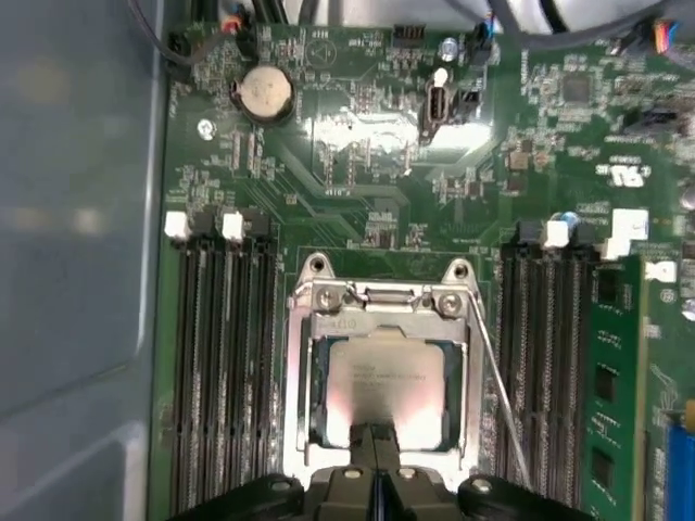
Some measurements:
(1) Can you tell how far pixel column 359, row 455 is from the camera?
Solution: Somewhere near 5.2 in.
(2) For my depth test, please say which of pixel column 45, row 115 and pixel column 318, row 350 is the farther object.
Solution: Pixel column 318, row 350.
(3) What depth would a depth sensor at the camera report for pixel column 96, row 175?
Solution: Maybe 5.2 in.
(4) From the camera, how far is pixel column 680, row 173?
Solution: Approximately 6.6 in.
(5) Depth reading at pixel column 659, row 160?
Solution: Approximately 6.6 in.
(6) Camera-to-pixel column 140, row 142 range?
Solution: 6.2 in, roughly.
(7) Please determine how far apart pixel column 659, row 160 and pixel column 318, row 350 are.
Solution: About 6.1 in apart.
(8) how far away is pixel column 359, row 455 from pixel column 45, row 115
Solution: I get 5.0 in.
